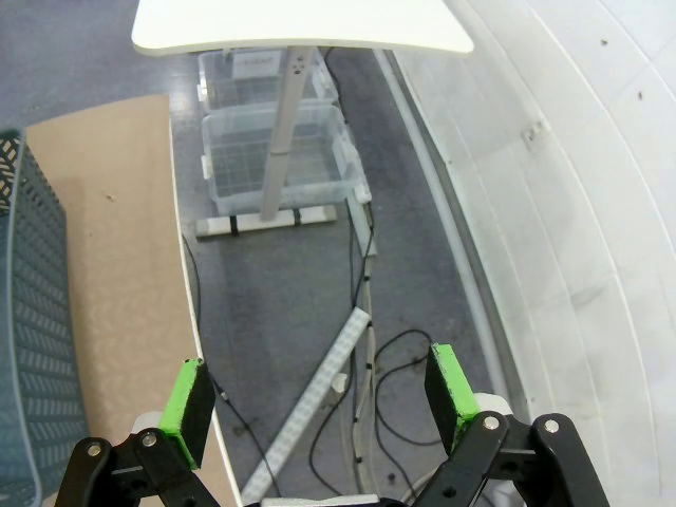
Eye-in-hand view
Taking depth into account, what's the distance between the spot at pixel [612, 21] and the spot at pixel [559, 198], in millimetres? Approx. 554 mm
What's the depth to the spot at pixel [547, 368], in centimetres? Approx. 113.5 cm
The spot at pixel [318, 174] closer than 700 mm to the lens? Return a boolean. False
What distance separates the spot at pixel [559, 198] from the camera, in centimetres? Approx. 100.4 cm
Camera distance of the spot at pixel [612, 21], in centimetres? Approx. 65.3 cm
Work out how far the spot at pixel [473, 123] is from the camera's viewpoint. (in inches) Approx. 51.5 in
